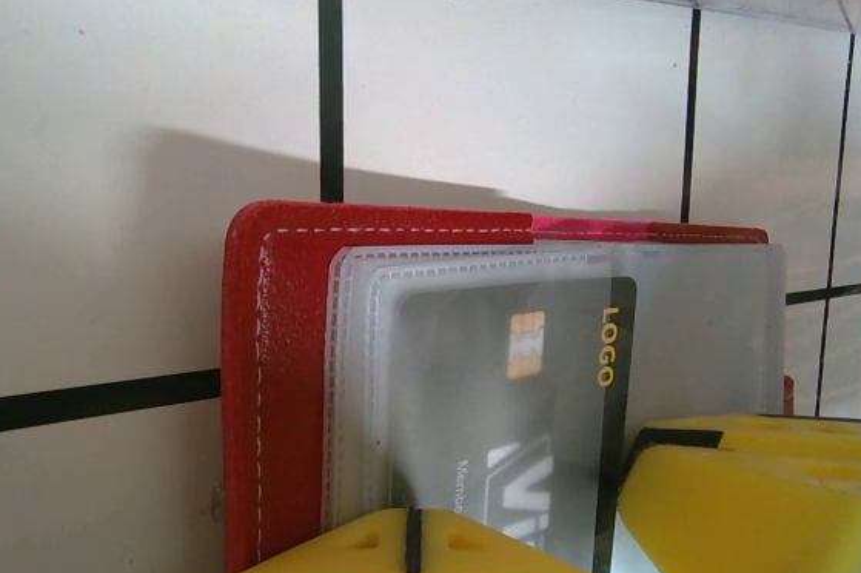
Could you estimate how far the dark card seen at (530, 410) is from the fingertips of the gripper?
30 mm.
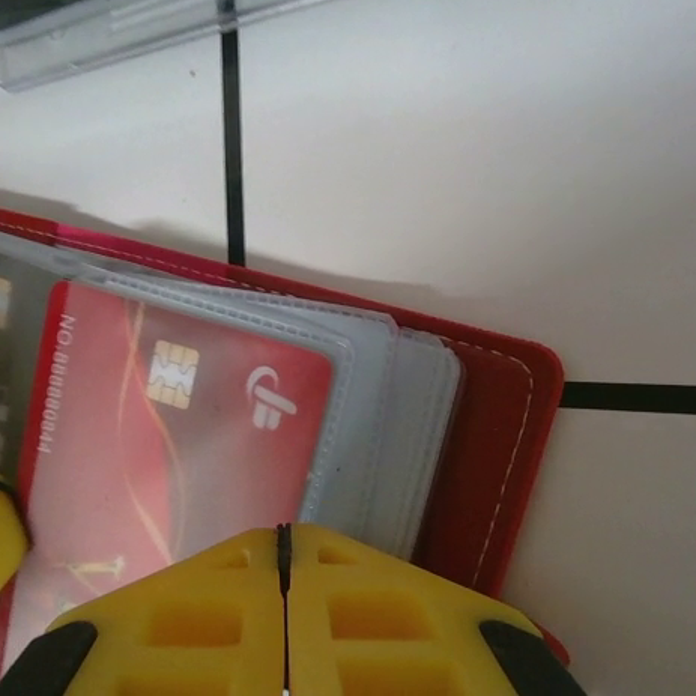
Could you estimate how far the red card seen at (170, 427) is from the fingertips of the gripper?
30 mm.
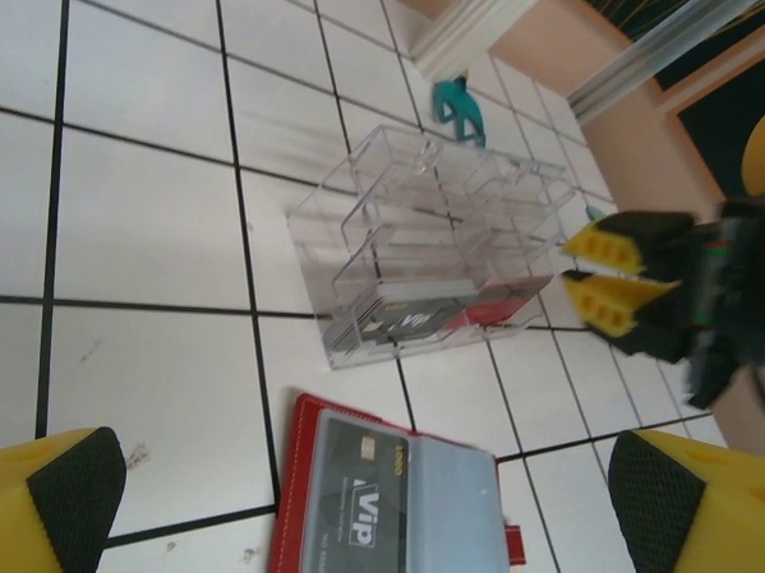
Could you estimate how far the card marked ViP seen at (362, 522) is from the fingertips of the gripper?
183 mm.
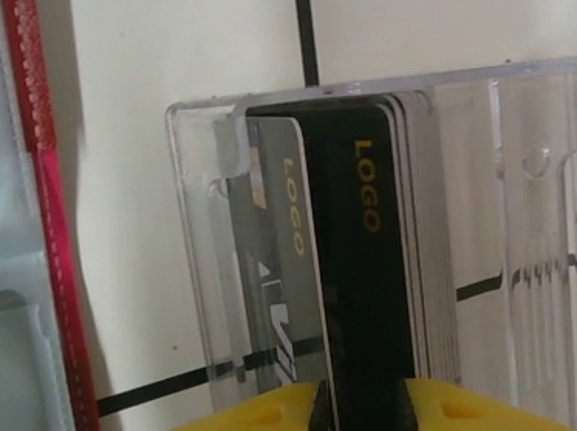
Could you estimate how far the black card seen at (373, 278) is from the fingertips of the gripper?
21 mm.
